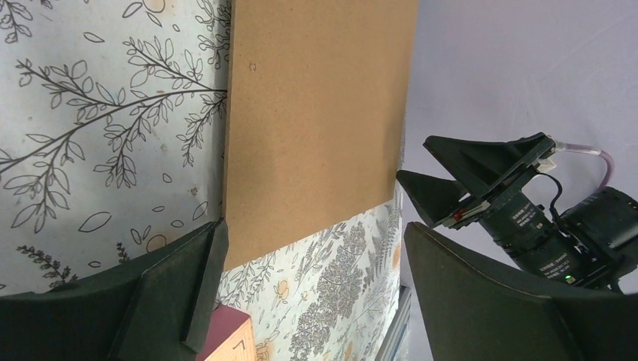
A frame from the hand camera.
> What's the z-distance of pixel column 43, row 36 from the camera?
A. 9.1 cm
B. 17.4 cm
A
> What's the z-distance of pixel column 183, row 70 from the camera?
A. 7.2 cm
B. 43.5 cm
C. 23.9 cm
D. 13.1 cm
D
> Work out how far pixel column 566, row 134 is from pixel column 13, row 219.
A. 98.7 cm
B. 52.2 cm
B
